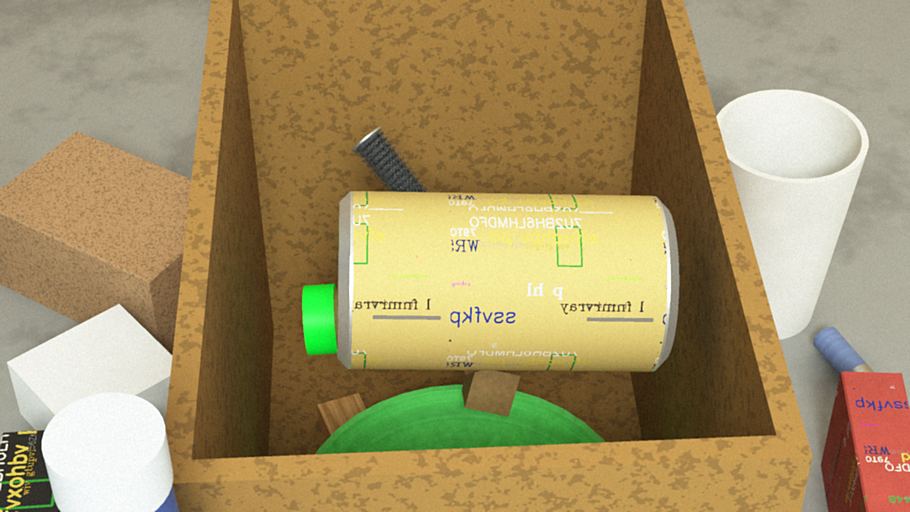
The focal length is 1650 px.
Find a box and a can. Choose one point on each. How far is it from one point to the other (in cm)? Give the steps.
Box: pixel (97, 235), depth ≈ 83.6 cm
Can: pixel (505, 281), depth ≈ 58.5 cm
Difference across the image ≈ 20.0 cm
Depth difference = 83.6 - 58.5 = 25.1 cm
Distance = √(difference across the image² + depth difference²) = √(20.0² + 25.1²) = 32.1 cm
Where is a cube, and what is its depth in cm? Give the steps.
Position in the image: (490, 391)
Edges: (463, 383), (515, 394)
Size in the image = √((515 - 463)² + (394 - 383)²) = 53 px
True size ≈ 2.4 cm
Depth = focal length · true size / size in the image = 1650 · 2.4 / 53 = 74.7 cm
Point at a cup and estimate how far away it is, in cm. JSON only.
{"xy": [793, 207], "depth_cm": 78.8}
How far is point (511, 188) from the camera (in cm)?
80.8
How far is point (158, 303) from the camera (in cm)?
82.4
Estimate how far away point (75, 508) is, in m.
0.404
